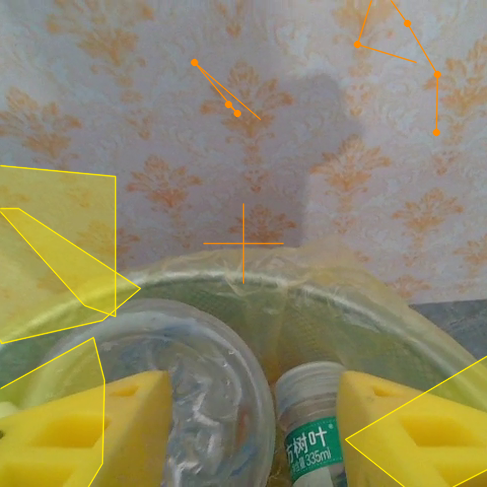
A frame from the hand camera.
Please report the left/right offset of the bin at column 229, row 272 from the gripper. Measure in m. left by 0.011 m
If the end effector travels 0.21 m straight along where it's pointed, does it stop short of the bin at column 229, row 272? no
